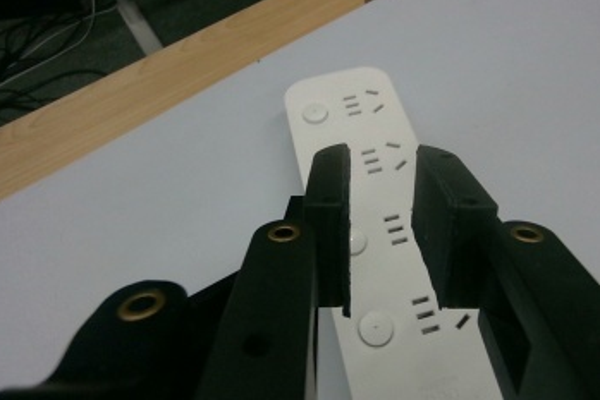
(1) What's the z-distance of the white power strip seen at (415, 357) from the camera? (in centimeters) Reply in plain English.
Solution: The distance from the camera to the white power strip seen at (415, 357) is 15.1 cm.
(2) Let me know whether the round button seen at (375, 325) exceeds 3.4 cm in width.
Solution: no
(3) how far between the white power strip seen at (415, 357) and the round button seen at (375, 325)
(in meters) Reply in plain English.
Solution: Taking depth into account, the white power strip seen at (415, 357) and the round button seen at (375, 325) are 0.020 m apart.
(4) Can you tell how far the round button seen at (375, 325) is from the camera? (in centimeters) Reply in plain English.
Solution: The round button seen at (375, 325) sits 15.8 cm from the camera.
